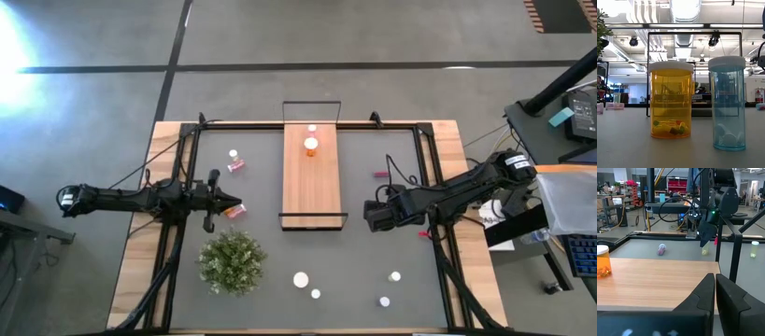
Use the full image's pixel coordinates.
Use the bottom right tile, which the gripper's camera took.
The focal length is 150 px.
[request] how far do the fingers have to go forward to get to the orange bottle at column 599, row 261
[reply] ~21.3 centimetres.
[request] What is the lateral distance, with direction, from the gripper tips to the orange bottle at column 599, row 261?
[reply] Left: 24.1 centimetres.
